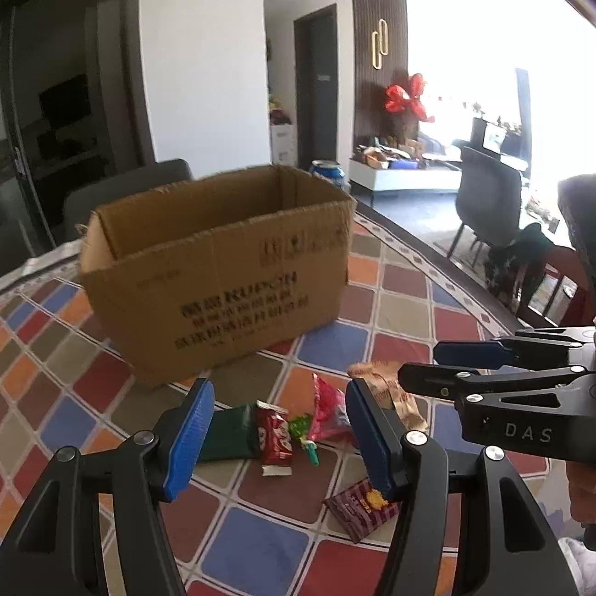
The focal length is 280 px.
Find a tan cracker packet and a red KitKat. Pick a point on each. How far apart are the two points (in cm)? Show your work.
Tan cracker packet: pixel (393, 394), depth ≈ 20.7 cm
Red KitKat: pixel (274, 431), depth ≈ 20.8 cm
Difference across the image ≈ 9.9 cm
Depth difference = 20.8 − 20.7 = 0.1 cm
Distance = √(difference across the image² + depth difference²) = √(9.9² + 0.1²) = 9.9 cm
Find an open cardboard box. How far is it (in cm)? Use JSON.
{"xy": [218, 274], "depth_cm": 20.9}
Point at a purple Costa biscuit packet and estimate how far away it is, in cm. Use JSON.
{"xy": [363, 507], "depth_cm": 17.0}
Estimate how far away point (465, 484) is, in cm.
5.8
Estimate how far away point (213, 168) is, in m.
1.288
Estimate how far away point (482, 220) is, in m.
1.089
